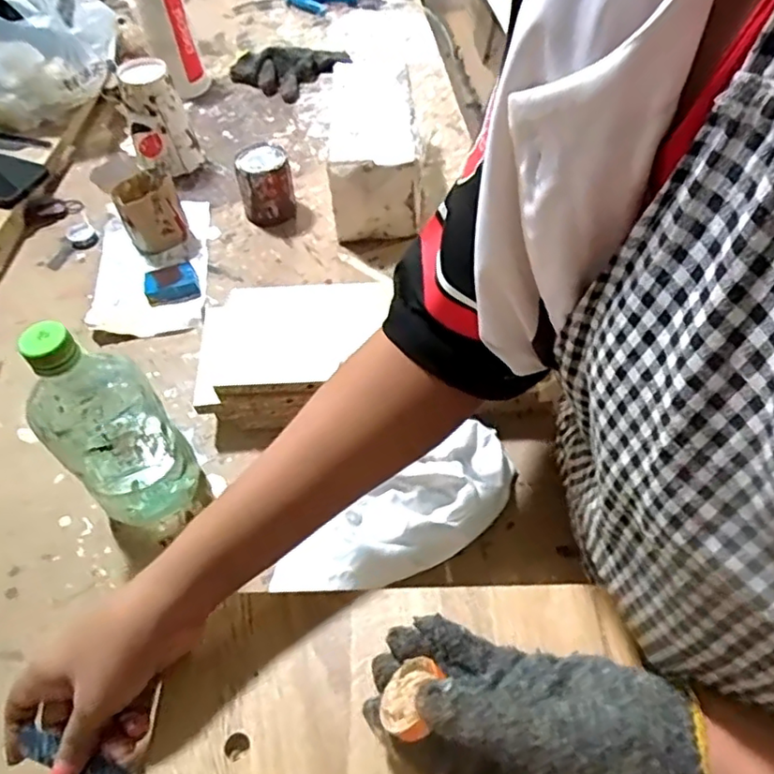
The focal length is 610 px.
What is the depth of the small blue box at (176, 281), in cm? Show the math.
Edges: (144, 292), (198, 278)
Physical span ≈ 6.3 cm
Span in pixels = sqrt((198 - 144)^2 + (292 - 278)^2) = 56 px
Distance from the camera = focal length * physical span / span in pixels = 610 * 6.3 / 56 = 68.6 cm
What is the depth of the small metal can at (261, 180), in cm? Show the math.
Edges: (255, 144), (276, 226)
Physical span ≈ 10.4 cm
Span in pixels = sqrt((276 - 255)^2 + (226 - 144)^2) = 85 px
Distance from the camera = focal length * physical span / span in pixels = 610 * 10.4 / 85 = 74.6 cm
